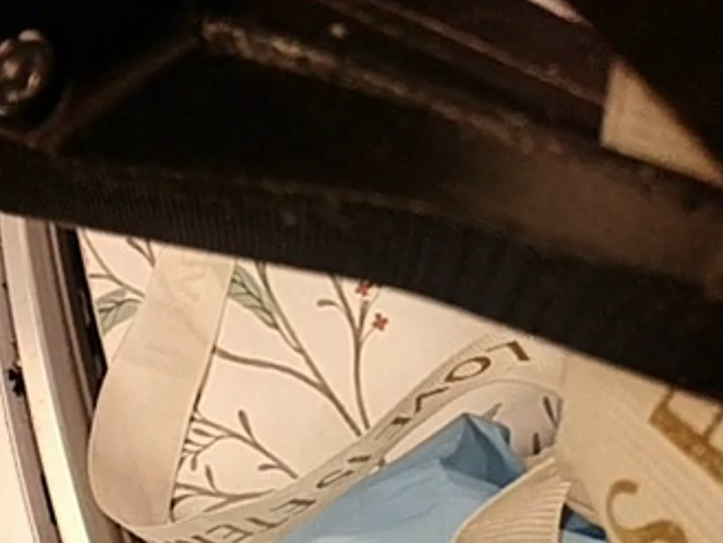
### What distance separates point column 403, row 209 from the camera?
[a] 11 millimeters
[b] 21 millimeters
[c] 42 millimeters
[d] 5 millimeters
c

### Which is the more faraway one, point column 330, row 453 or point column 431, row 56?
[a] point column 330, row 453
[b] point column 431, row 56
a

### What's the distance from my viewpoint to point column 231, row 295?
[a] 444 millimeters
[b] 203 millimeters
[c] 972 millimeters
b

